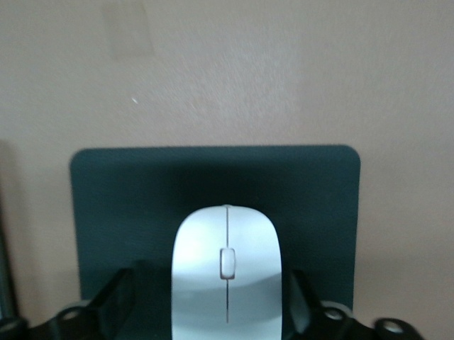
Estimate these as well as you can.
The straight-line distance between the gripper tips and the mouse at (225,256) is 29mm.
